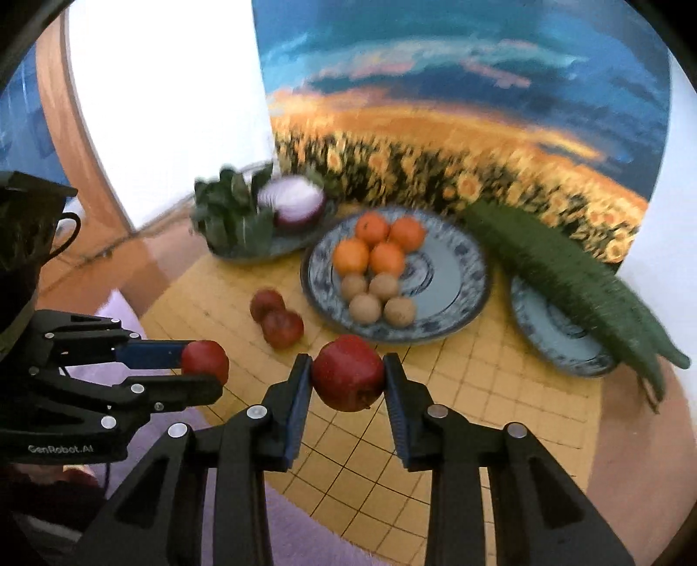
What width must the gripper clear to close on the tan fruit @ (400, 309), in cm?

2.3 cm

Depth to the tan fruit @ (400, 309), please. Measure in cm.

19.1 cm

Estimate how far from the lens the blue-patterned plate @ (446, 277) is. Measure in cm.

23.2 cm

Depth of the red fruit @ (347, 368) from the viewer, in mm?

100 mm

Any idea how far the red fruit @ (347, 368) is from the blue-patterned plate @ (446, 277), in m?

0.165 m

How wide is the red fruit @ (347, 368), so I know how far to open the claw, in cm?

3.0 cm

